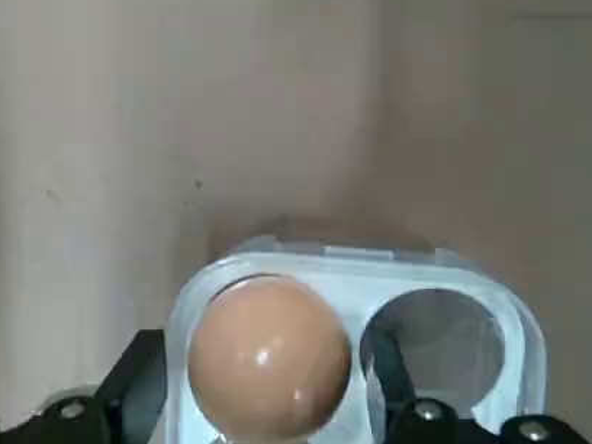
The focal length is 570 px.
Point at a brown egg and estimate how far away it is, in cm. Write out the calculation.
Location: (269, 348)
Edge pixels: (232, 287), (305, 435)
Apparent span = sqrt((305 - 232)^2 + (435 - 287)^2) = 165 px
True span: about 4.1 cm
Depth = focal length * true span / apparent span = 570 * 4.1 / 165 = 14.2 cm
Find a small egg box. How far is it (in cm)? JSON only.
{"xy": [472, 341], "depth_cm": 16.7}
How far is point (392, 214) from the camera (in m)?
0.18
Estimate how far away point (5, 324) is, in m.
0.20
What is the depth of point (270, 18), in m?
0.18
